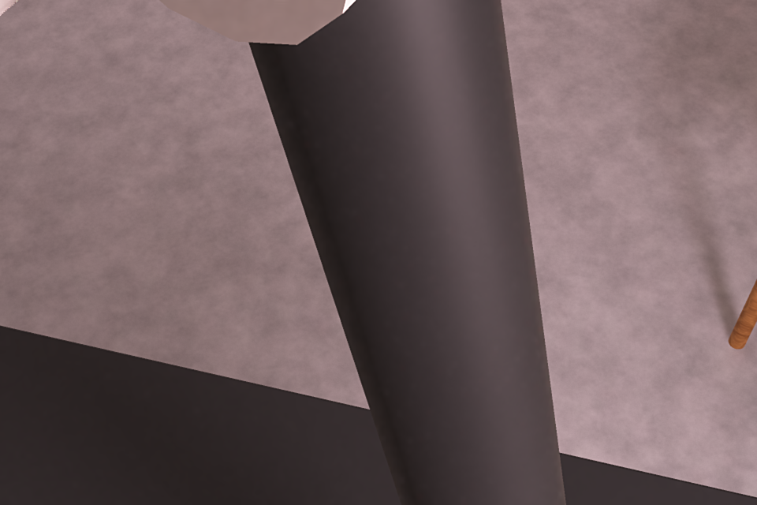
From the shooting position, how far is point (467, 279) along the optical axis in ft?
0.98

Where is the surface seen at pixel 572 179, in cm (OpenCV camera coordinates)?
(35.9, -13.5, 213.6)

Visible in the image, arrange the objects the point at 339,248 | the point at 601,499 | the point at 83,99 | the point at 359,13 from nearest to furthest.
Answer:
the point at 359,13 → the point at 339,248 → the point at 601,499 → the point at 83,99

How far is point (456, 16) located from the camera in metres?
0.24

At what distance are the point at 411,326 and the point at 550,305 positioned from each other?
1690mm

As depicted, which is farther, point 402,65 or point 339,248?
point 339,248

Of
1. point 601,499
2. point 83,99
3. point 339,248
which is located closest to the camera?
point 339,248

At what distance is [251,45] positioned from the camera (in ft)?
0.85

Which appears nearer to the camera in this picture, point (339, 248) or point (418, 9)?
point (418, 9)

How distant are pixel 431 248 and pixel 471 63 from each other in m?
0.05

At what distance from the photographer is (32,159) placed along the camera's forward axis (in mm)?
2163

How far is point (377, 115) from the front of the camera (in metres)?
0.26

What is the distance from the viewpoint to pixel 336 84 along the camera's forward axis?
249 mm

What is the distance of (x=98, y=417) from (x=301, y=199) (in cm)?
57.3

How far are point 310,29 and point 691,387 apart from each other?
1763mm

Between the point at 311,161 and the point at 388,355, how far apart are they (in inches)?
2.90

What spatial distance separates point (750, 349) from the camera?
1922 millimetres

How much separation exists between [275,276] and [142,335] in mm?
248

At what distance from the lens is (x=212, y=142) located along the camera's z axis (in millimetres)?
2188

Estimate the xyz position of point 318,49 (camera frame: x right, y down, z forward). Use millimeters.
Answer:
(-13, -43, 243)

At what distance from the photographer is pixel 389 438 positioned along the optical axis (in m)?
0.37

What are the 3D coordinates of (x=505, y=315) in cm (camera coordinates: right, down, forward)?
(3.5, 1.7, 31.8)
